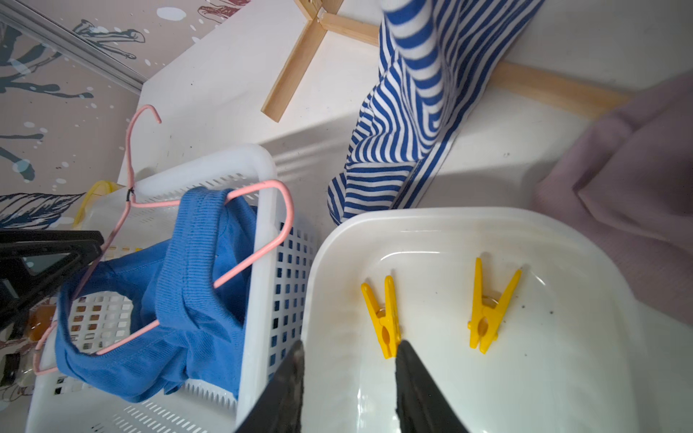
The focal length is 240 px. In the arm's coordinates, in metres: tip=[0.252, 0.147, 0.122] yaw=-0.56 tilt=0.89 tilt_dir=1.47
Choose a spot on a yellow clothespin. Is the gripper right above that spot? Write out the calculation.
Yellow clothespin: at (383, 316)
Where the gripper would land: (418, 325)
Error right in the picture ≈ -0.023 m
Error up in the picture ≈ 0.005 m
Picture right, in the arm's axes = (cos(yaw), sin(yaw)) = (cos(-0.56), sin(-0.56)) = (0.847, -0.531)
Picture up, in the arm's axes = (-sin(yaw), cos(yaw)) = (0.531, 0.847)
Move = error right × picture right + error up × picture up = -0.023 × (0.847, -0.531) + 0.005 × (0.531, 0.847) = (-0.017, 0.016) m
New position = tip + move = (0.252, 0.147) + (-0.017, 0.016) = (0.235, 0.163) m
Length of the move = √((-0.017)² + 0.016²) = 0.023 m
Lined up (within 0.02 m)? 0.023 ≥ 0.02, so no
